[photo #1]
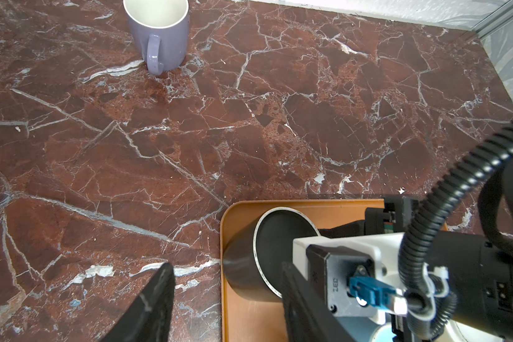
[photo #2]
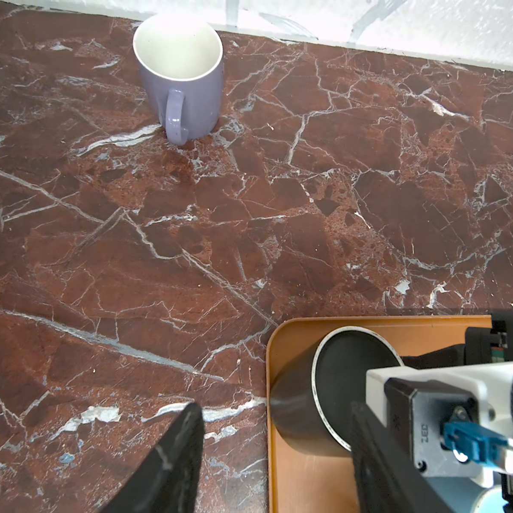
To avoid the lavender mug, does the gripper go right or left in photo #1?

right

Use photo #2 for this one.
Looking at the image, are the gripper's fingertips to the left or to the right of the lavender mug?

right

